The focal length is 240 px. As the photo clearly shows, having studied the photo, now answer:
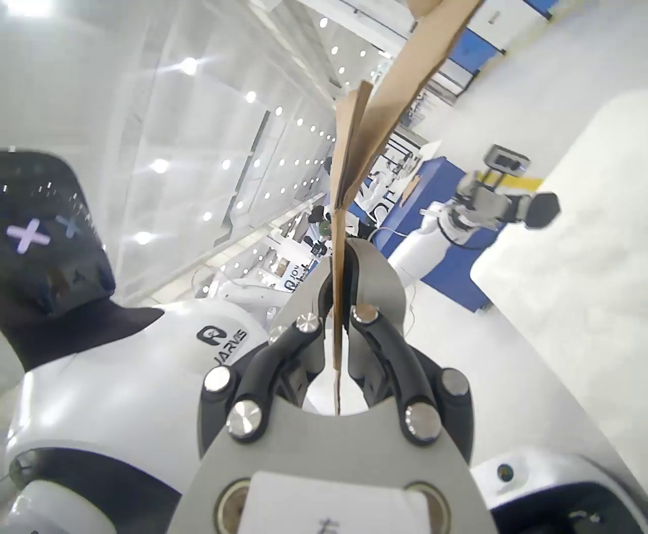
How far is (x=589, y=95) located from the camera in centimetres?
184.2

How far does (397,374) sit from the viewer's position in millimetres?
69

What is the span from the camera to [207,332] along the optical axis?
0.992 ft

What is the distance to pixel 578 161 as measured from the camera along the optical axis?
0.60 meters

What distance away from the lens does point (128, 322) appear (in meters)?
0.29

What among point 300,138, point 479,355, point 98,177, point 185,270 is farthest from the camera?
point 300,138

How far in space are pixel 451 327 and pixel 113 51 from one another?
4678mm

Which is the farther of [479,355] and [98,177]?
[98,177]

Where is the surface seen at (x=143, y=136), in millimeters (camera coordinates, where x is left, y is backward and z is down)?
(2824, -3408, -1807)

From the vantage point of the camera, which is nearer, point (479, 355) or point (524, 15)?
point (479, 355)

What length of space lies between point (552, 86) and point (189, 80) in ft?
15.75

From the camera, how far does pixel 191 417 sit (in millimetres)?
224

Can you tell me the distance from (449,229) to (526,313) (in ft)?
0.78

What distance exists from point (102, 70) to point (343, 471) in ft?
14.55

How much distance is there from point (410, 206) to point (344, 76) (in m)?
6.24

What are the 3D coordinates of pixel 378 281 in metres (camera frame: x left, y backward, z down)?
(-0.019, -0.102, 0.010)

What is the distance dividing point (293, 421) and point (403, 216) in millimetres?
1380

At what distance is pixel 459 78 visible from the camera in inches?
186.86

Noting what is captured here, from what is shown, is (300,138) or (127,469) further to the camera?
(300,138)

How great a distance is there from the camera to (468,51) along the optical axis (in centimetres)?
432.4

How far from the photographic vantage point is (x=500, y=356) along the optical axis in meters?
1.21

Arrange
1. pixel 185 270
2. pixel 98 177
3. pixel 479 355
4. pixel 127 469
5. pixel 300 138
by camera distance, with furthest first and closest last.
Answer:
pixel 300 138 → pixel 185 270 → pixel 98 177 → pixel 479 355 → pixel 127 469

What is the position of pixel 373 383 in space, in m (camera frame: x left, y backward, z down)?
(-0.014, -0.084, 0.043)
